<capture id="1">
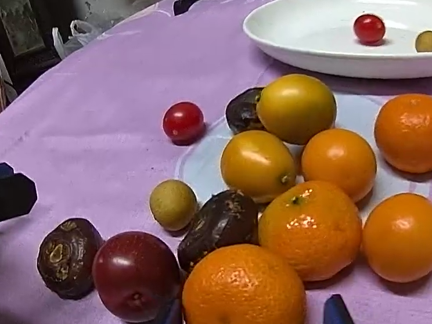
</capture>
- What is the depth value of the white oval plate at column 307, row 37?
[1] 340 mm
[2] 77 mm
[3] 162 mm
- [1] 340 mm
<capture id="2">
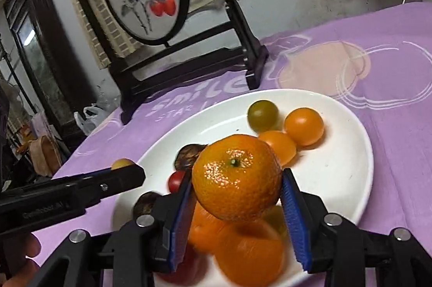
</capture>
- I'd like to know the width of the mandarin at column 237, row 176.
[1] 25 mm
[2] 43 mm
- [2] 43 mm
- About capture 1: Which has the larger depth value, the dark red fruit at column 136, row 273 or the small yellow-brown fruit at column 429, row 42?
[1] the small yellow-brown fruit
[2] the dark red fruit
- [1] the small yellow-brown fruit
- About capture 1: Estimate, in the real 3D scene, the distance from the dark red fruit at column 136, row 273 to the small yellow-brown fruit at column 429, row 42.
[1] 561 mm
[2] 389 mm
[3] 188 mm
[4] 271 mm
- [4] 271 mm
